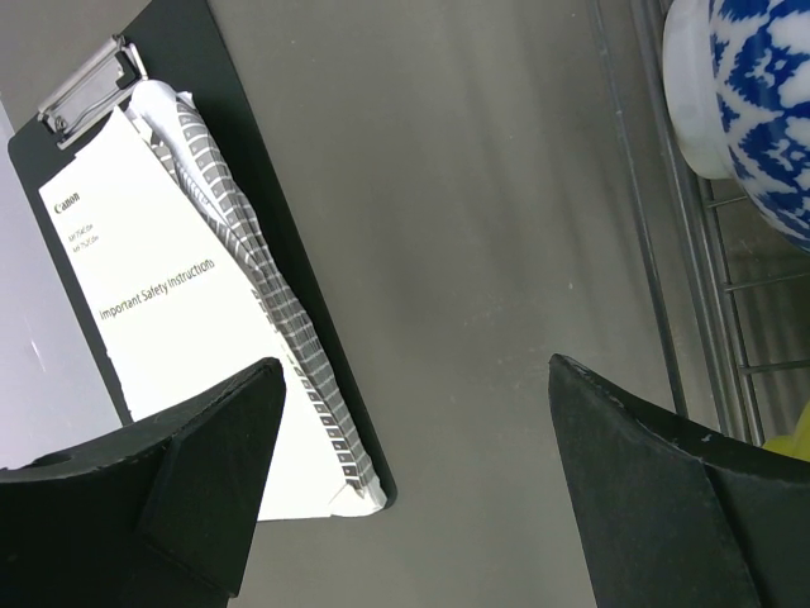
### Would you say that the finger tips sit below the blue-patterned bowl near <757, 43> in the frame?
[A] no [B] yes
B

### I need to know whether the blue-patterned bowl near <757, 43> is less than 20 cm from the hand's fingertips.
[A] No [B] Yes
B

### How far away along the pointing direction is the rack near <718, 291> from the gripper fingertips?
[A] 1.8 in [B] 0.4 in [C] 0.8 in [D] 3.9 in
A

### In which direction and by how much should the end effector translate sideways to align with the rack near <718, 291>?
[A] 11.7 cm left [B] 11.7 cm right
B

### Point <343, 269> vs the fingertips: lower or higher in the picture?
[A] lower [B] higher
B

